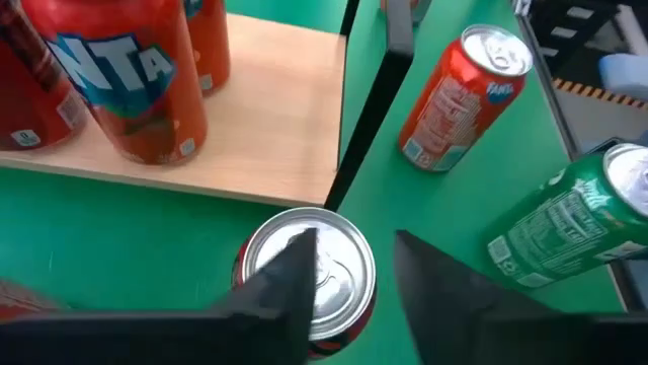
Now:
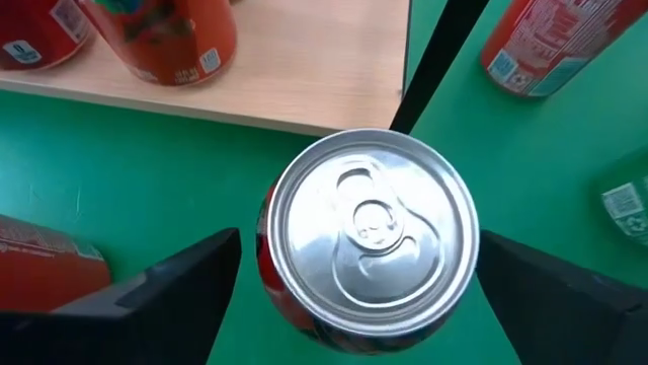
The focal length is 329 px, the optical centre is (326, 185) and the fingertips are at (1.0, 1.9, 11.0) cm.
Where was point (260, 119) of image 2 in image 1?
[225, 191]
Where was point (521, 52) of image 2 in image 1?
[423, 140]
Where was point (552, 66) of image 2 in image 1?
[444, 151]
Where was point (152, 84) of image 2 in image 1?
[136, 163]
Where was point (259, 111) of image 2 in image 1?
[224, 184]
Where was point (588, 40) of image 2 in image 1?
[463, 135]
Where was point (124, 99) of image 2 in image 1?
[110, 175]
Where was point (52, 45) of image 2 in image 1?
[50, 131]
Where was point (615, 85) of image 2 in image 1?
[493, 163]
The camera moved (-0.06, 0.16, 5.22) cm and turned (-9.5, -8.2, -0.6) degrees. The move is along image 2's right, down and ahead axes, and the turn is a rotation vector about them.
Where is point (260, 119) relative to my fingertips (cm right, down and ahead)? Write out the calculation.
In image 1: (225, 191)
Lens distortion: small
Corrected for the turn = (225, 191) rotated by (9.5, 8.2, 0.6) degrees = (274, 136)
Shift in y = 136 - 119 = 17 px
Pixels from centre = 136 - 185 = -49 px
Depth = (focal length · move down - pixels from centre · move ahead) / shift = (329 · 0.16 - (-49) · 5.22) / 17 = (52.64 - (-255.78)) / 17 = 308.42 / 17 = 18.1 cm
Right of the camera = (x - centre x) · depth / focal length = (260 - 326) · 18.1 / 329 = -3.6 cm
Down from the camera = (y - centre y) · depth / focal length = (119 - 185) · 18.1 / 329 = -3.6 cm
Offset = (right, down, depth) - fingertips = (-3.6, -3.6, 18.1) - (1.0, 1.9, 11.0) = (-4.6, -5.5, 7.1) cm
Between the fingers? no
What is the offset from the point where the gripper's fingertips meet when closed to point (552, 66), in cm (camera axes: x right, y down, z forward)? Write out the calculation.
In image 1: (444, 151)
Lens distortion: small
Corrected for the turn = (444, 151) rotated by (9.5, 8.2, 0.6) degrees = (506, 92)
Shift in x = 506 - 552 = -46 px
Pixels from centre = 506 - 326 = 180 px
Depth = (focal length · move right - pixels from centre · move ahead) / shift = (329 · (-0.06) - 180 · 5.22) / (-46) = (-19.74 - 939.6) / (-46) = -959.34 / (-46) = 20.9 cm
Right of the camera ≈ 14.5 cm
Down from the camera ≈ -7.7 cm
Offset = (right, down, depth) - fingertips = (14.5, -7.7, 20.9) - (1.0, 1.9, 11.0) = (13.5, -9.6, 9.9) cm
Between the fingers? no
